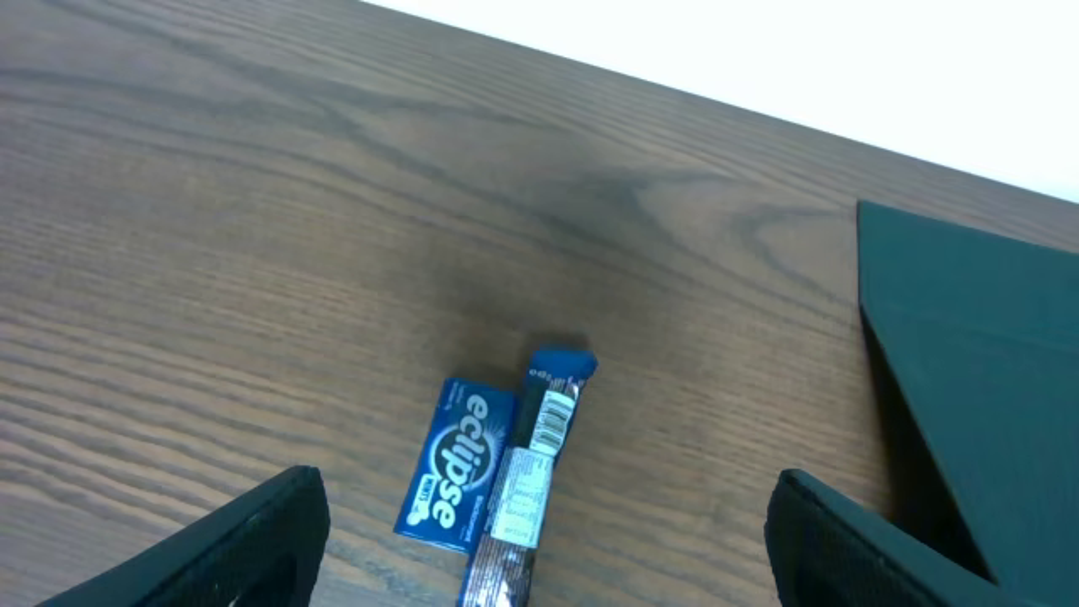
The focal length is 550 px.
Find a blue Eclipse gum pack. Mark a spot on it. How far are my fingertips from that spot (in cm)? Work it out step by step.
Where the fingertips would meet: at (538, 498), depth ≈ 9.5 cm
Blue Eclipse gum pack: at (444, 508), depth ≈ 25.0 cm
Ahead = object depth - fingertip depth = 25.0 - 9.5 = 15.5 cm
Right of the fingertips ≈ -4.5 cm
Down from the fingertips ≈ 5.9 cm
Total distance = √(ahead² + right² + down²) = √(15.5² + (-4.5)² + 5.9²) = 17.2 cm
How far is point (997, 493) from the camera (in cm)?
29.4
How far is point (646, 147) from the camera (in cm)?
37.0
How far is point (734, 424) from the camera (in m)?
0.305
